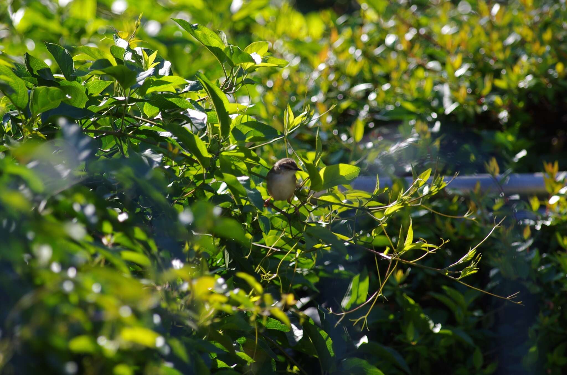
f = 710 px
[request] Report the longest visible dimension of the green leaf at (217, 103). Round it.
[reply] Approx. 8 cm
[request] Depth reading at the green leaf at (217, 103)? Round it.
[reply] Approx. 81 cm
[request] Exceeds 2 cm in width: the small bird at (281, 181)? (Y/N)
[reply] Y
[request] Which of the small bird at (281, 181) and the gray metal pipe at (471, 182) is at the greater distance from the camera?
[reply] The gray metal pipe
